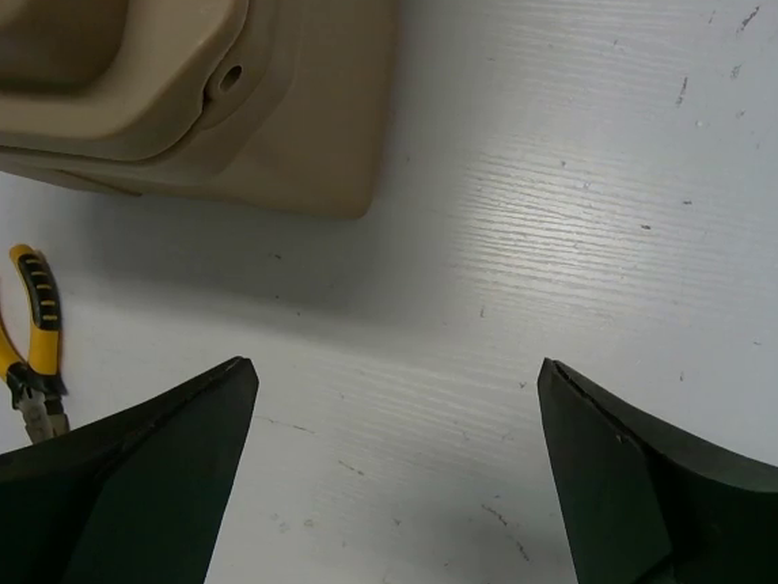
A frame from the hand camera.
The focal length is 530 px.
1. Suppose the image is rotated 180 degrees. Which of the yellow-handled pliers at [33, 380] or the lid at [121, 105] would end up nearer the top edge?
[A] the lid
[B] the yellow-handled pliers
[B] the yellow-handled pliers
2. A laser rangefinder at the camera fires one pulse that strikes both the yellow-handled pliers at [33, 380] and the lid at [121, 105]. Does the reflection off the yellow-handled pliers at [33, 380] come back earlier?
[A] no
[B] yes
[A] no
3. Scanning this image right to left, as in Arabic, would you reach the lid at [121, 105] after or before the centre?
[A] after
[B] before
[A] after
